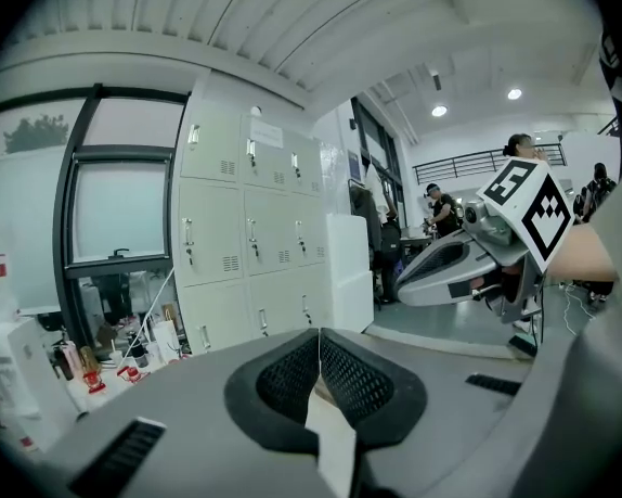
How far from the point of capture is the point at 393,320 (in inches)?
56.76

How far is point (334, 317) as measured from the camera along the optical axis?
1190 mm

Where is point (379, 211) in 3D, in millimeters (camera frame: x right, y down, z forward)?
(763, -425, 1708)

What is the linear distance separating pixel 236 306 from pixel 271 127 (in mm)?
1025

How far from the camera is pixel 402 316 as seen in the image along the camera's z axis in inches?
58.91

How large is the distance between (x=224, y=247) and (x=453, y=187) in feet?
22.909

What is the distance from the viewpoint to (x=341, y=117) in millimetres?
2193

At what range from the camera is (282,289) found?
2.940 feet

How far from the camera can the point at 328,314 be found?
45.38 inches

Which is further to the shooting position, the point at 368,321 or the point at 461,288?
the point at 368,321

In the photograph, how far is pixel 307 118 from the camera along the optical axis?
1693 mm

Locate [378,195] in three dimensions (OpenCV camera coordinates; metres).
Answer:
(0.756, -0.600, 1.703)

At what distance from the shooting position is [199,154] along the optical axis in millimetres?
606

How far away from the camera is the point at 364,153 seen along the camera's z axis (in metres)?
3.142

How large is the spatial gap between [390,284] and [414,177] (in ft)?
17.898

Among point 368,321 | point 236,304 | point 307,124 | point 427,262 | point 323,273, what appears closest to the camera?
point 427,262

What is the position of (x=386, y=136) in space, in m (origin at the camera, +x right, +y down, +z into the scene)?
(2.470, -3.779, 4.509)

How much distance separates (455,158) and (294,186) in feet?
22.432

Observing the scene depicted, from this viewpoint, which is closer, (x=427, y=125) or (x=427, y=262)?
(x=427, y=262)

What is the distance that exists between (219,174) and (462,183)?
7025 millimetres

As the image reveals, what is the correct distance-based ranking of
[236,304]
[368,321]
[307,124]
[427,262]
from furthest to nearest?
[307,124], [368,321], [236,304], [427,262]

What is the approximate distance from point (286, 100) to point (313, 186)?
4.429 feet

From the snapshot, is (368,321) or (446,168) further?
(446,168)
